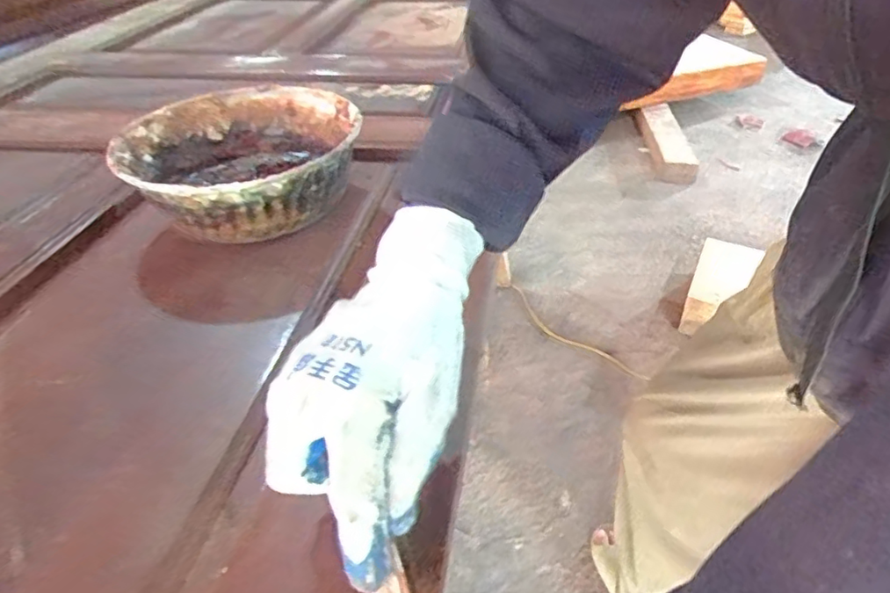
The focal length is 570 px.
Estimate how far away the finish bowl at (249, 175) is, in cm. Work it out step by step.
Opposite edges: (106, 162), (351, 162)
Physical size ≈ 22.6 cm
Size in the image = 351 - 106 = 245 px
Depth = focal length × physical size / size in the image = 570 × 22.6 / 245 = 52.6 cm
